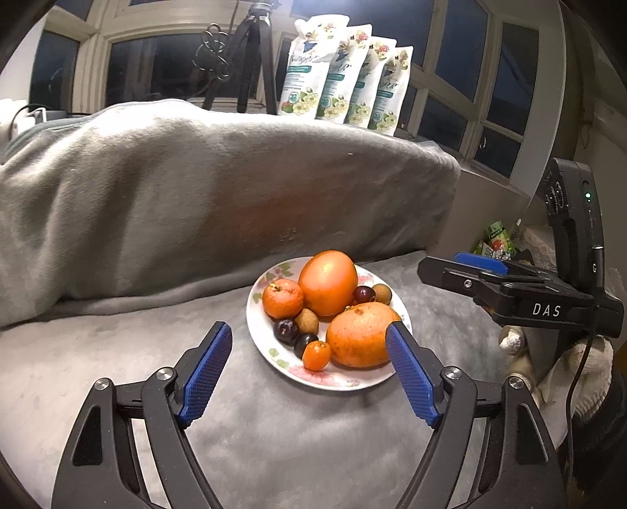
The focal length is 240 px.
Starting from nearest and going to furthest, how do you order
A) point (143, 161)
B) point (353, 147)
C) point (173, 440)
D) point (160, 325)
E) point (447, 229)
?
point (173, 440) < point (143, 161) < point (160, 325) < point (353, 147) < point (447, 229)

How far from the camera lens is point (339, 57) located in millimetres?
336

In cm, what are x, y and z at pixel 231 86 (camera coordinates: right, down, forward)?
(-30.2, -67.5, 72.4)

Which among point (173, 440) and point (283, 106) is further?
point (283, 106)

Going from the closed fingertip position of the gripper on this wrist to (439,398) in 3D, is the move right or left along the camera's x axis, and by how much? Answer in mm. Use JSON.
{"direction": "right", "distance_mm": 46}

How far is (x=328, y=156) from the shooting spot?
239mm

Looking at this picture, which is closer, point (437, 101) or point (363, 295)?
point (363, 295)

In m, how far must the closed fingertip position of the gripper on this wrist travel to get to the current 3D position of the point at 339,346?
0.075

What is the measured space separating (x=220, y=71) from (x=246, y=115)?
0.096 meters

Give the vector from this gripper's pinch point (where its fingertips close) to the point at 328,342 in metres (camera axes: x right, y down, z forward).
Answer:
(0.018, 0.039, 0.074)

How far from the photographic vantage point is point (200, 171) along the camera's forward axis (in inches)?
7.20

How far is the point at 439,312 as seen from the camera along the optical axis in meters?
0.308

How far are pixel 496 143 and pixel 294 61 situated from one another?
1783 millimetres

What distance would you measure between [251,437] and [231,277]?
18.6 centimetres

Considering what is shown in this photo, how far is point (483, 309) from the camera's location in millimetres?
326

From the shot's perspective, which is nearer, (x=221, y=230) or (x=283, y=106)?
(x=221, y=230)

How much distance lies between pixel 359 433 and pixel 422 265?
15.3 cm

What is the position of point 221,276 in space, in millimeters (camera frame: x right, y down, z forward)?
(-105, 20, 278)

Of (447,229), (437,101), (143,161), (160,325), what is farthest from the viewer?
(437,101)

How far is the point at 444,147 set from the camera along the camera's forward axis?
137.6cm

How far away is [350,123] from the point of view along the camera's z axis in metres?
0.426

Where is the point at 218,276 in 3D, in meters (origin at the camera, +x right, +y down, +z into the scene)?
(-0.108, 0.020, 0.276)

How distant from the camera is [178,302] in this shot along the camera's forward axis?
250mm

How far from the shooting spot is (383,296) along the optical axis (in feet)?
0.870

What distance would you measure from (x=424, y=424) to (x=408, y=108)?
145.6 centimetres

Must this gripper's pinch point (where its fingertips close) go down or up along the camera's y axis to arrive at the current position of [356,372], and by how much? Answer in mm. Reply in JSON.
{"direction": "down", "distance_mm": 70}

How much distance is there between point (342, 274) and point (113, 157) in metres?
0.248
